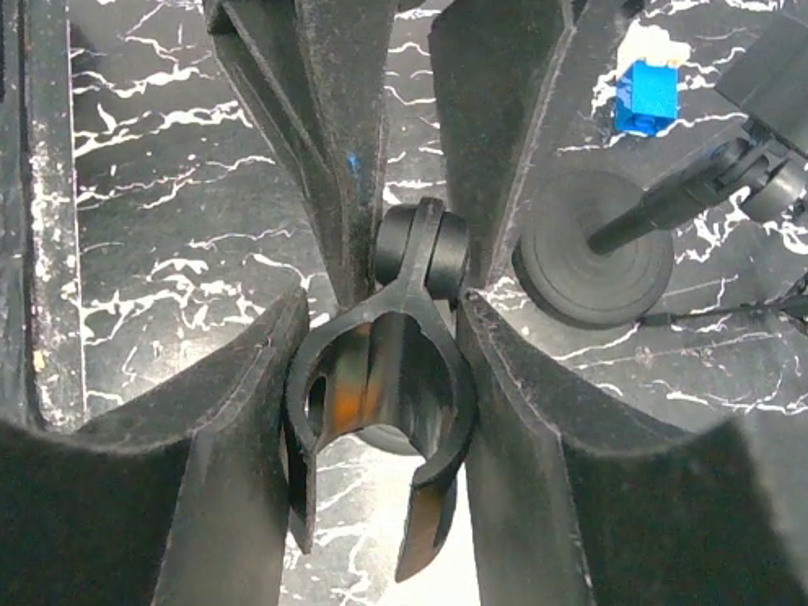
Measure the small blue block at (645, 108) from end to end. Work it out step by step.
Real size ≈ 4.7 cm
Endpoints: (644, 133), (649, 65)
Size in the image = √((649 − 644)² + (133 − 65)²) = 68 px
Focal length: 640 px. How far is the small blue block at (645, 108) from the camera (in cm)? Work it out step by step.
Depth = focal length × real size ÷ size in the image = 640 × 4.7 ÷ 68 = 44.2 cm
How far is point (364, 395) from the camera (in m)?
0.14
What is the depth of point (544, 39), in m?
0.13
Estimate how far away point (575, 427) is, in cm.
7.3
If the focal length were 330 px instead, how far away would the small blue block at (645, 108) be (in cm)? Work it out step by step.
Depth = focal length × real size ÷ size in the image = 330 × 4.7 ÷ 68 = 22.8 cm
